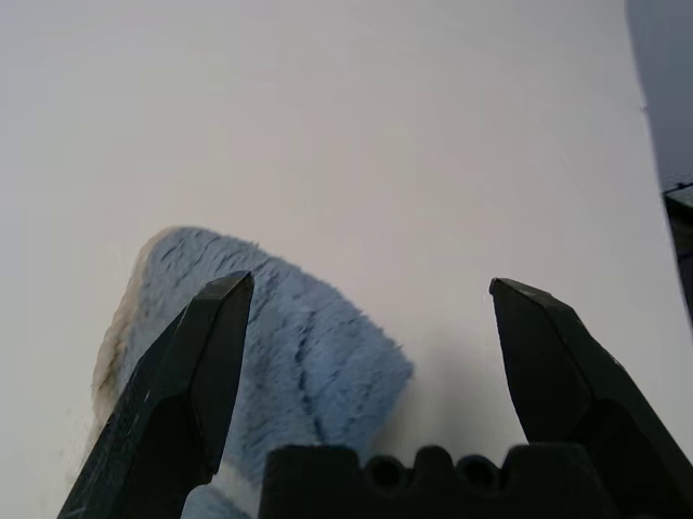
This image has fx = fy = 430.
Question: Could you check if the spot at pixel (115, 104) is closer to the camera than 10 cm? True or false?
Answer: False

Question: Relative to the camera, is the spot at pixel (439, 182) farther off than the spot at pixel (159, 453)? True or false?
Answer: True

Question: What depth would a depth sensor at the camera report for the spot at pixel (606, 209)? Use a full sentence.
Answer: Judging by eye, the spot at pixel (606, 209) is 29.3 cm from the camera.

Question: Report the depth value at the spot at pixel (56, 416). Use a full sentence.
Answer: In this image, the depth of the spot at pixel (56, 416) is roughly 16.1 cm.

